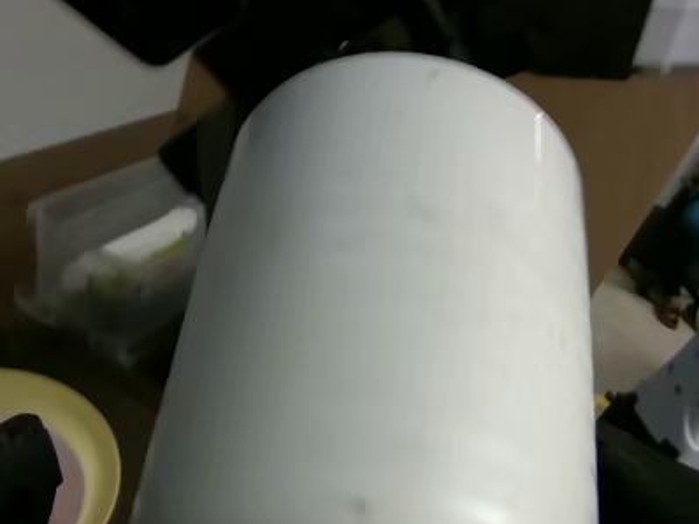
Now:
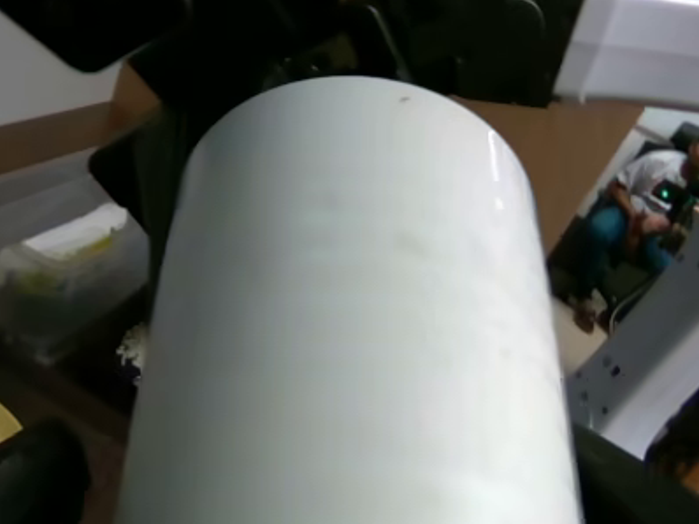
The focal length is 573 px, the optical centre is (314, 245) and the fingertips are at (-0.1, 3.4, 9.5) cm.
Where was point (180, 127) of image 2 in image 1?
[238, 114]
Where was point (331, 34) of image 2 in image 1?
[385, 16]
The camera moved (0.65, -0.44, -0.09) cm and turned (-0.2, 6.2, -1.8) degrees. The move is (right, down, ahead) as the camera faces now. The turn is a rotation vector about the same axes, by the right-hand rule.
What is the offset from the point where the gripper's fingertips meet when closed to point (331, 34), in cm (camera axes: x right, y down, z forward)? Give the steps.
Match in image 1: (385, 16)
Lens distortion: small
With the camera's turn undone = (385, 16) rotated by (0.2, -6.2, 1.8) degrees = (330, 17)
Disparity in y = 17 − 34 = -17 px
Pixels from centre = 17 − 245 = -228 px
Depth = (focal length × move down − pixels from centre × move ahead) / disparity = (573 × (-0.44) − (-228) × (-0.09)) / (-17) = (-252.12 − 20.52) / (-17) = -272.64 / (-17) = 16.0 cm
Right of the camera = (x − centre x) × depth / focal length = (331 − 314) × 16.0 / 573 = 0.5 cm
Down from the camera = (y − centre y) × depth / focal length = (34 − 245) × 16.0 / 573 = -5.9 cm
Offset = (right, down, depth) − fingertips = (0.5, -5.9, 16.0) − (-0.1, 3.4, 9.5) = (0.6, -9.3, 6.5) cm
Between the fingers? no
